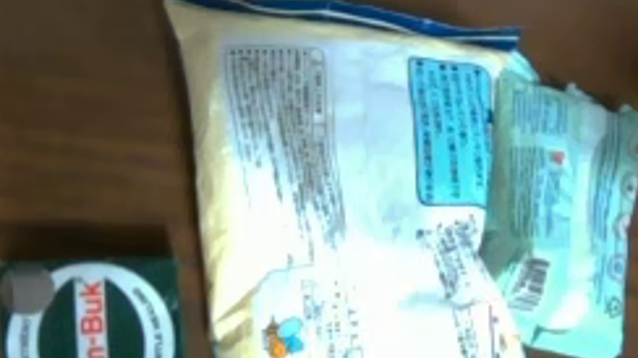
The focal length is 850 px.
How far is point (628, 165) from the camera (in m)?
0.38
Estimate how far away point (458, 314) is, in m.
0.30
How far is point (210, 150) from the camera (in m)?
0.31
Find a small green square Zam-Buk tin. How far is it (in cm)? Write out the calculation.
Location: (92, 309)
Opposite edges: (3, 353), (181, 346)
Size in the image = sqrt((181 - 3)^2 + (353 - 346)^2) = 178 px
Actual size ≈ 5.8 cm
Distance from the camera = focal length * actual size / size in the image = 850 * 5.8 / 178 = 27.7 cm
